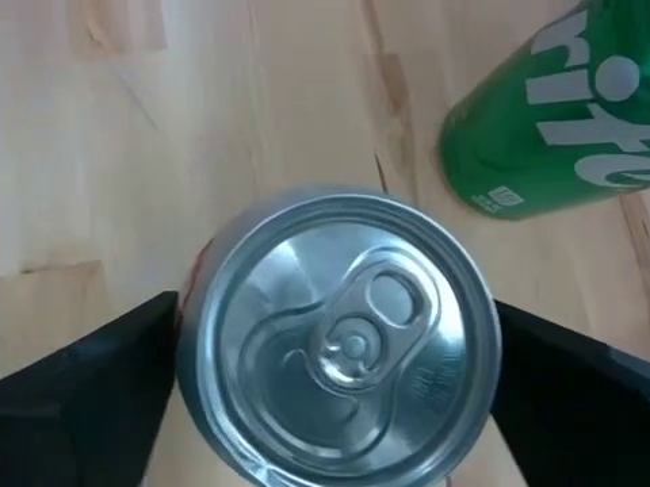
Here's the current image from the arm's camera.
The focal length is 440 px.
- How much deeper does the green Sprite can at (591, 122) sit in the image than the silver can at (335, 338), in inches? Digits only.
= 1.9
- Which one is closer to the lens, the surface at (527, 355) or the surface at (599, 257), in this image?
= surface at (527, 355)
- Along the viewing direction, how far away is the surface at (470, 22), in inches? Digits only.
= 9.0
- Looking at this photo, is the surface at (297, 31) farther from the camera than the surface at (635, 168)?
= yes
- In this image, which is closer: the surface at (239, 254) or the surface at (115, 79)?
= surface at (239, 254)
